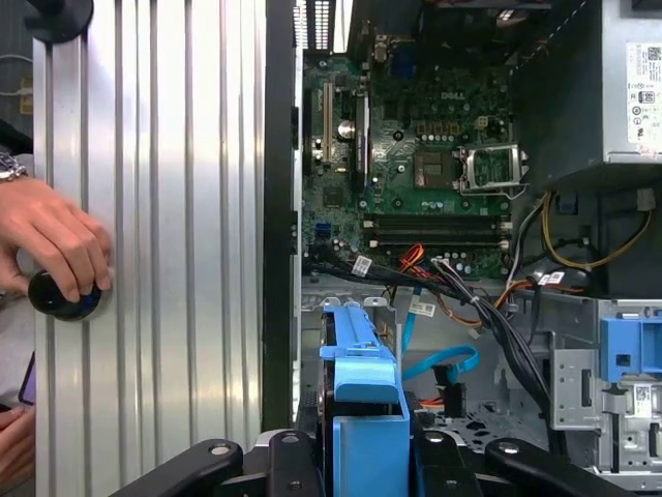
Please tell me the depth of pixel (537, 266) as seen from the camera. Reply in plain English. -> 18.2 inches, roughly.
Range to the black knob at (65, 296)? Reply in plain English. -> About 15.9 inches.
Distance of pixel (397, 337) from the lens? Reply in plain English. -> Around 12.5 inches.
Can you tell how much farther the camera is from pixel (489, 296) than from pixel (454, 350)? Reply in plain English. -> Pixel (489, 296) is 4.1 inches farther back.
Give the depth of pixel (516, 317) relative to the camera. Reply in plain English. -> Somewhere near 16.5 inches.
